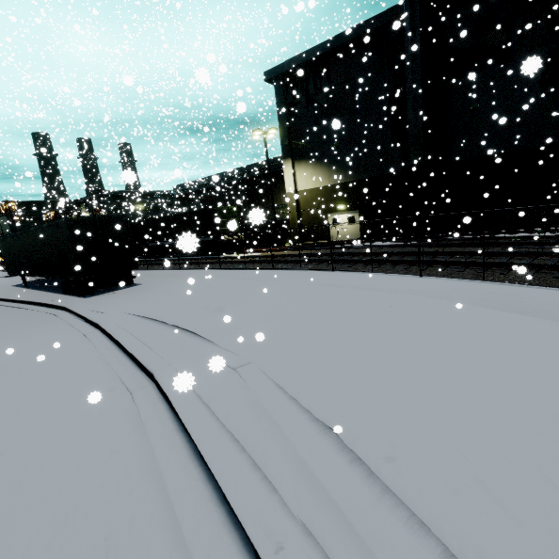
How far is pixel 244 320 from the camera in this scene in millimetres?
7677

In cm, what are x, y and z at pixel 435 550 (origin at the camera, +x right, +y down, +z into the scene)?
(107, 186, 206)

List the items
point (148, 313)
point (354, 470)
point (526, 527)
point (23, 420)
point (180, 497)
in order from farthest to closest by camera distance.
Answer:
point (148, 313) > point (23, 420) > point (180, 497) > point (354, 470) > point (526, 527)

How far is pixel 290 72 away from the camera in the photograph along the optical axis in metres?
26.6

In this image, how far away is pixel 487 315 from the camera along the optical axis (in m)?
6.04

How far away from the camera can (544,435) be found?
296cm

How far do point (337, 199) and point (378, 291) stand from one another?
19168mm

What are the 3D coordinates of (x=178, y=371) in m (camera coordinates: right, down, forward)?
(-1.79, 1.62, 5.33)

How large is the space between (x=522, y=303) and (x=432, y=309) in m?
2.47

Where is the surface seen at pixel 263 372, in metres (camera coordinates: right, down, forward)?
(-0.26, 1.49, 4.84)

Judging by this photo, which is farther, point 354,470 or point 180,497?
point 180,497

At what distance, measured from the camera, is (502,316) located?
5.90 metres

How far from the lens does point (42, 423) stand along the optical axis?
4722mm

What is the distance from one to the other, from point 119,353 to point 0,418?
2309mm

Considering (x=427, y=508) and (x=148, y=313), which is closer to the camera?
(x=427, y=508)

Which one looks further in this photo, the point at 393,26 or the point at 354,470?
the point at 393,26

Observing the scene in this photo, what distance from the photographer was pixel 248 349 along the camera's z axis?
5856mm

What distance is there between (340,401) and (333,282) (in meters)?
7.77

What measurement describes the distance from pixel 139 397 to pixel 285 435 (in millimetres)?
2888

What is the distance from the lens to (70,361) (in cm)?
713

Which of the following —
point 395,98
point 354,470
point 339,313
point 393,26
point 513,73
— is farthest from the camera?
point 395,98

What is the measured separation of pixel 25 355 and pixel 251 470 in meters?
8.19

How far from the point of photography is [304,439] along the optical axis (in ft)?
10.7
